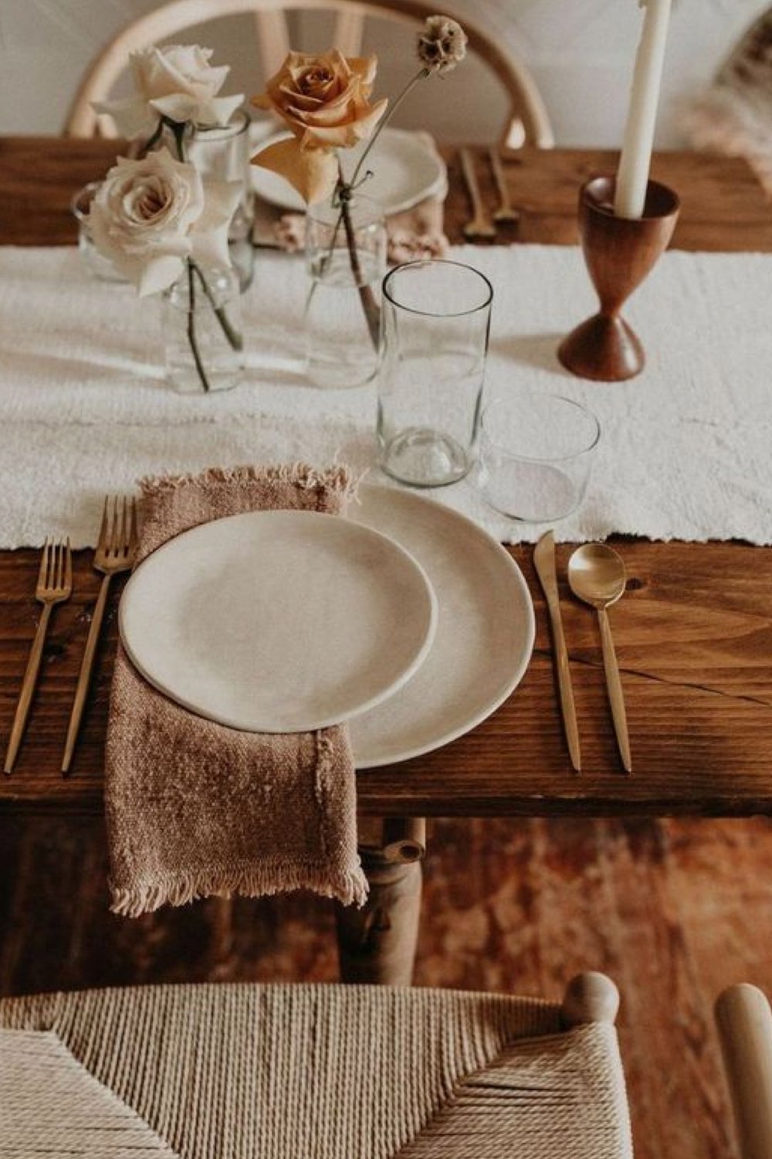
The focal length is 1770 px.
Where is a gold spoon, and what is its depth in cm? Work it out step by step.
Location: (603, 593)
Edges: (591, 544), (628, 771)
Span in the image = sqrt((628 - 591)^2 + (771 - 544)^2) = 230 px
True span: about 14.3 cm
Distance = focal length * true span / span in the image = 1770 * 14.3 / 230 = 110.0 cm
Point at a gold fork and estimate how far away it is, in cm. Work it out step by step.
Location: (108, 565)
Edges: (62, 774), (124, 496)
Span in the image = sqrt((124 - 62)^2 + (774 - 496)^2) = 285 px
True span: about 17.8 cm
Distance = focal length * true span / span in the image = 1770 * 17.8 / 285 = 110.5 cm
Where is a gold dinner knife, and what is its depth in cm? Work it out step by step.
Location: (559, 642)
Edges: (543, 535), (577, 772)
Span in the image = sqrt((577 - 543)^2 + (772 - 535)^2) = 239 px
True span: about 14.5 cm
Distance = focal length * true span / span in the image = 1770 * 14.5 / 239 = 107.4 cm
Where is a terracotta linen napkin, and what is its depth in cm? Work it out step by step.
Location: (220, 771)
Edges: (224, 892), (227, 472)
Span in the image = sqrt((227 - 224)^2 + (892 - 472)^2) = 420 px
True span: about 22.8 cm
Distance = focal length * true span / span in the image = 1770 * 22.8 / 420 = 96.1 cm
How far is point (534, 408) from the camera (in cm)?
124.4
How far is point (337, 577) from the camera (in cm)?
106.9
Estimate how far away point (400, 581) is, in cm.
106.3
